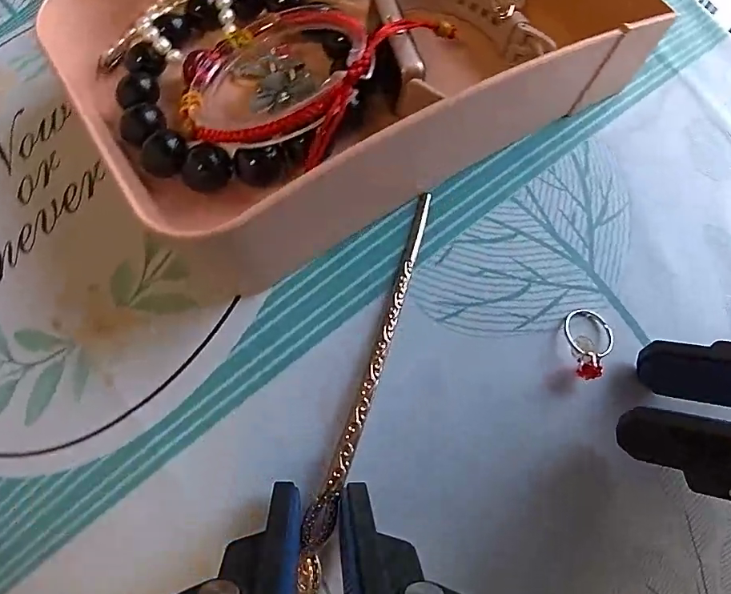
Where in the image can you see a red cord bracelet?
[282,98]

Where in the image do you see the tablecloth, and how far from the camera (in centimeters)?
(474, 443), 13.1 centimeters

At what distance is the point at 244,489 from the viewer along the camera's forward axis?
4.86 inches

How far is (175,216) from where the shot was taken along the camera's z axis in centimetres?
13.8

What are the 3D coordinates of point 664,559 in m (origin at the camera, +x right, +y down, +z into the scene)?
(0.102, 0.080, 0.123)

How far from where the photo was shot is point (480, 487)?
0.127 meters

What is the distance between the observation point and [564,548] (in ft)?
0.405

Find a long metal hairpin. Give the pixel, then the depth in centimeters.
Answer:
[378, 363], 13.5 centimeters

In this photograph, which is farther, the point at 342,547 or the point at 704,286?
the point at 704,286

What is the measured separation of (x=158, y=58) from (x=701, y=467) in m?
0.205

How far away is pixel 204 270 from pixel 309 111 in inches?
1.95

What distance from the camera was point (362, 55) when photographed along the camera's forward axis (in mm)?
124

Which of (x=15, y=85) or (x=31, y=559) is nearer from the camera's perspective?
(x=31, y=559)

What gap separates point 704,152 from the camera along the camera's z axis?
16.8cm

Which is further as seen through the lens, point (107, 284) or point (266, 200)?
point (107, 284)

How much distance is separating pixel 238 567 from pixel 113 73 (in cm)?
17.1

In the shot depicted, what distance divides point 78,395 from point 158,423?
1.12 inches

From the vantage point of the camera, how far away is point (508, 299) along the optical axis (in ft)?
0.468

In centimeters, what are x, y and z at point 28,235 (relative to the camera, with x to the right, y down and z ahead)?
(-11.4, -2.6, 14.1)

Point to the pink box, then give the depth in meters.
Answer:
[514,98], 0.123 meters

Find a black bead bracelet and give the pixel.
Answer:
(162, 142)

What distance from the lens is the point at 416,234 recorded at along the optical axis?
14.6 cm
